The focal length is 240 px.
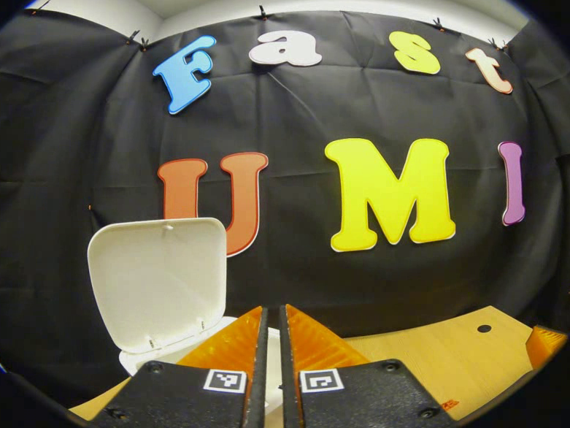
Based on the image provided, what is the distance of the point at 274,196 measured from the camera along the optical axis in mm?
567

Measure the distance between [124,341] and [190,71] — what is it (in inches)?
33.52

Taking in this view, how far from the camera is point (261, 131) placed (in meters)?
0.590

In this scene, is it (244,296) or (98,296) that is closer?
(98,296)

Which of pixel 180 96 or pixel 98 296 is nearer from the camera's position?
pixel 98 296

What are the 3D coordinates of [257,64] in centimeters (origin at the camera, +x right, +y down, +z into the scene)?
(-8.7, -54.5, 60.4)

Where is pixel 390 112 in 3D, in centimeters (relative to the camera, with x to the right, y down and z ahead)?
(29.8, -32.1, 54.7)

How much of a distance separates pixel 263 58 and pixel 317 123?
0.342m

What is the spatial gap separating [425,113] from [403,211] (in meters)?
0.346

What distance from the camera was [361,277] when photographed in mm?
538

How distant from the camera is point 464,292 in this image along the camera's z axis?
51.2 centimetres

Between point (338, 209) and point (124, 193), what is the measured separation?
60.0 cm

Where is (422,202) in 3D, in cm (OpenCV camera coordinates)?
(35.3, -3.1, 52.3)

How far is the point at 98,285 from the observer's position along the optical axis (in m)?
0.159

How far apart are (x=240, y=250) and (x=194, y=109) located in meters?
0.502

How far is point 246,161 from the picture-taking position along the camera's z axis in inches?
22.87

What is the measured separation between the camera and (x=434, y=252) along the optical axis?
0.518 m

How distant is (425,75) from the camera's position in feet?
1.770

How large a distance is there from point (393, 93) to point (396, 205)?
38.5cm

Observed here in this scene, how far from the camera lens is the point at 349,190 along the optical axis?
1.793 feet

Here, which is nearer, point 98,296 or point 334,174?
point 98,296
